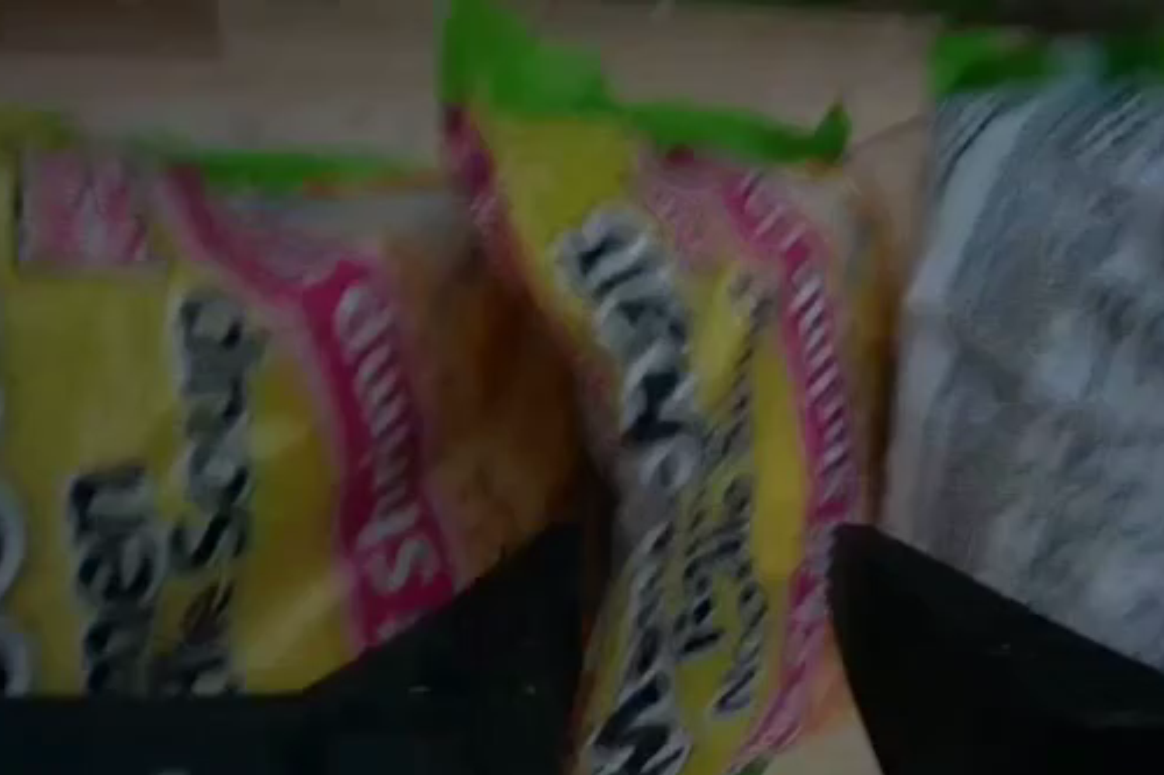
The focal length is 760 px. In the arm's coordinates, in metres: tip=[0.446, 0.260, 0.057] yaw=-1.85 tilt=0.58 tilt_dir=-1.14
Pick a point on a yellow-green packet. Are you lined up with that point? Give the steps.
Yellow-green packet: pixel (685, 468)
Spot straight below the gripper: (705, 555)
Gap right in the image ≈ -0.006 m
Gap up in the image ≈ 0.014 m
Image right, in the arm's axes = (cos(yaw), sin(yaw)) = (cos(-1.85), sin(-1.85)) = (-0.276, -0.961)
Image up, in the arm's axes = (-sin(yaw), cos(yaw)) = (0.961, -0.276)
Move = gap right × image right + gap up × image up = -0.006 × (-0.276, -0.961) + 0.014 × (0.961, -0.276) = (0.015, 0.002) m
New position = tip + move = (0.446, 0.260) + (0.015, 0.002) = (0.461, 0.262) m
Length of the move = √(0.015² + 0.002²) = 0.015 m
Lined up (within 0.02 m)? 0.015 < 0.02, so yes
